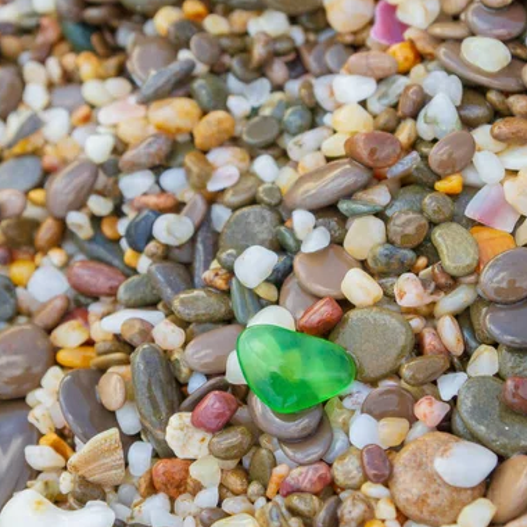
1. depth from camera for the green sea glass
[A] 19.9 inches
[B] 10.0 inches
B
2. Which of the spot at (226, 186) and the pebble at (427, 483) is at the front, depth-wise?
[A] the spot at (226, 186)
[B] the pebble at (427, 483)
B
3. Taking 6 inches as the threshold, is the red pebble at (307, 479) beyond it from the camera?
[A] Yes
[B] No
A
